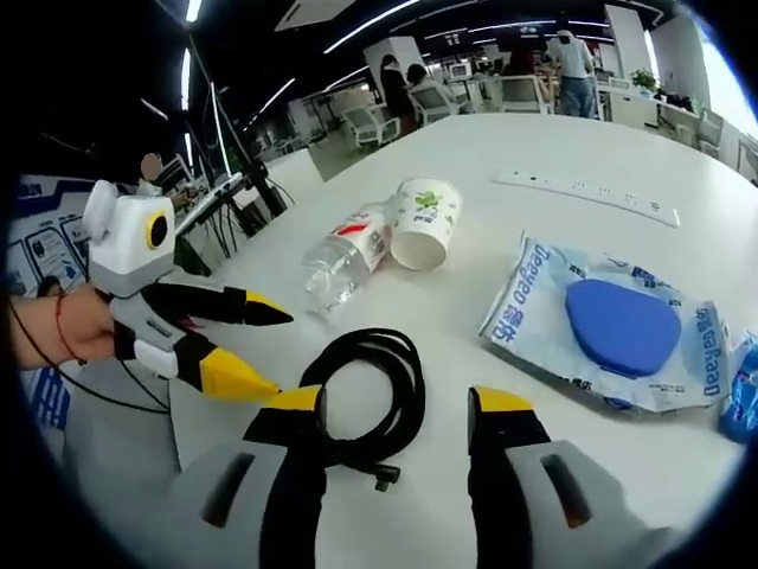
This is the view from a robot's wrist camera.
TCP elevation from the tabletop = 3.9 centimeters
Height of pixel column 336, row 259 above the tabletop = 4.5 centimeters
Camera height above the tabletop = 16.2 centimeters
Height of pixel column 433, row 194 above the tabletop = 5.7 centimeters
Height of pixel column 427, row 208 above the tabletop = 5.4 centimeters
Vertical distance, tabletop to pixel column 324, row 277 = 4.2 centimeters
